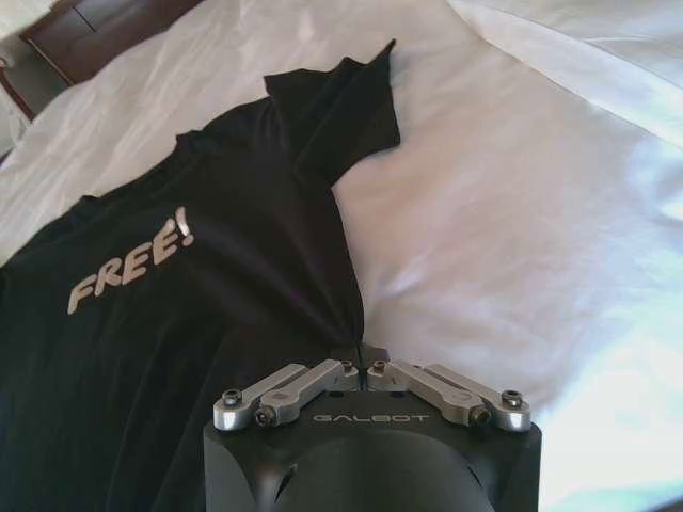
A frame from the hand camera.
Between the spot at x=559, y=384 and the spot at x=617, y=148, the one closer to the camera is the spot at x=559, y=384.
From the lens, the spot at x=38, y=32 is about 259.4 cm away.
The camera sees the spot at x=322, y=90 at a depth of 43.0 cm.
